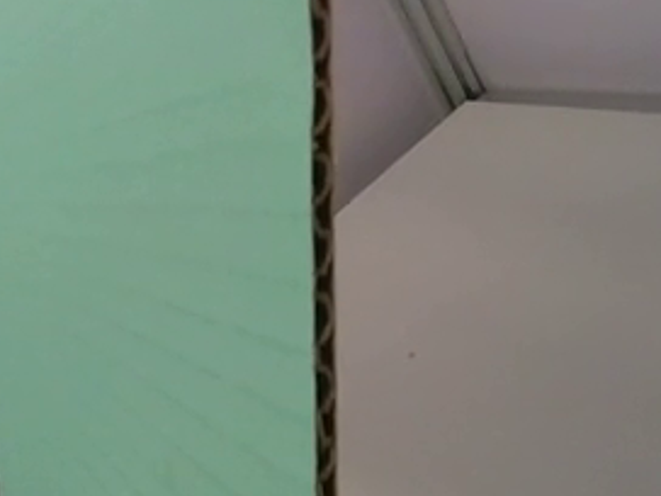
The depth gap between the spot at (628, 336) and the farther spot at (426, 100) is 38.8 cm.
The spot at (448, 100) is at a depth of 98.7 cm.
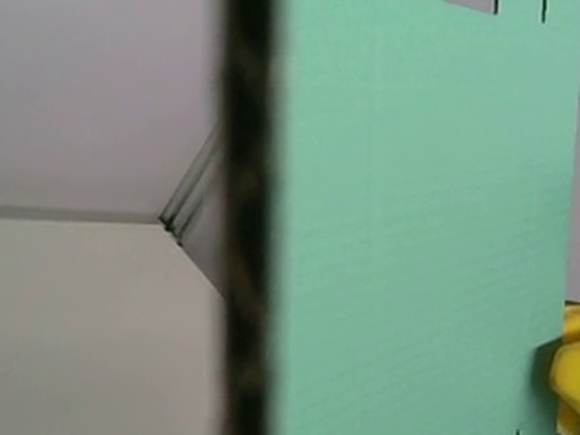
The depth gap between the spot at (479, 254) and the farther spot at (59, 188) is 63.0 cm.
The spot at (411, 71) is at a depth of 19.3 cm.
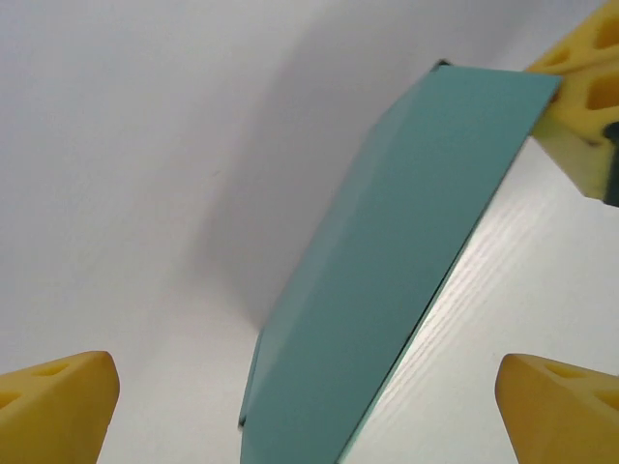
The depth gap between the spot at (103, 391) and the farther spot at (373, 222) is 4.1 cm.
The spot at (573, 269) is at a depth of 24.6 cm.
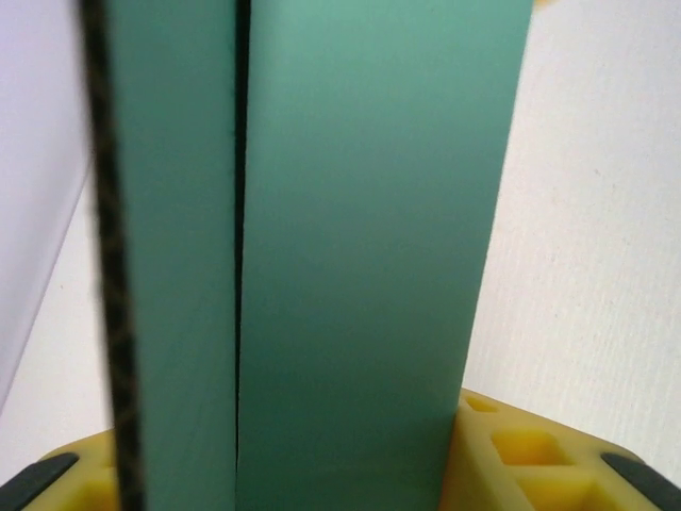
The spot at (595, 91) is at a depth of 21.5 cm.
